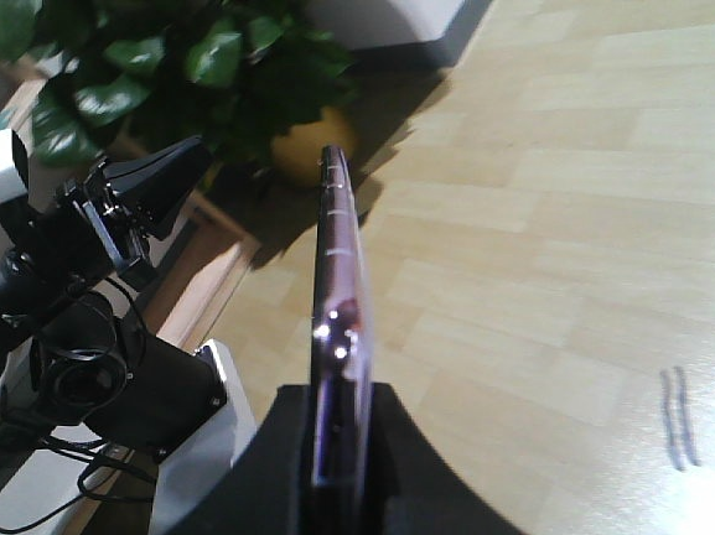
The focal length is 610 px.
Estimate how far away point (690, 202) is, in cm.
125.8
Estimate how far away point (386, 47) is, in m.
2.028
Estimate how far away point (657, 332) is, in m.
1.159
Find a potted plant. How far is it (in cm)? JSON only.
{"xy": [156, 71], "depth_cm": 144.8}
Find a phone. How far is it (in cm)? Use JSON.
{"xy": [341, 389], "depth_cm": 10.7}
